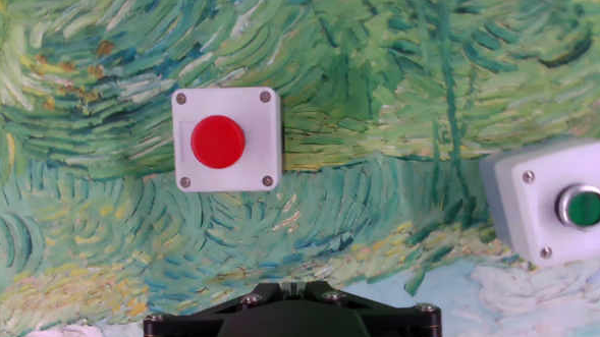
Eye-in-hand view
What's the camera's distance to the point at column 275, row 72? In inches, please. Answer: The point at column 275, row 72 sits about 14.9 inches away.
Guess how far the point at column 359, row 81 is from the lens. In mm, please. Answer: It's about 375 millimeters away.
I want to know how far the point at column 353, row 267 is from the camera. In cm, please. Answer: It's about 39.3 centimeters away.
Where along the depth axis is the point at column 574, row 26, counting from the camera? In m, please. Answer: The depth is 0.360 meters.
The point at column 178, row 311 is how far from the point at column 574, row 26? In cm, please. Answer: About 39.9 centimeters.
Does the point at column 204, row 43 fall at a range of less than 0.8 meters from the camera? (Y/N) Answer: Y.
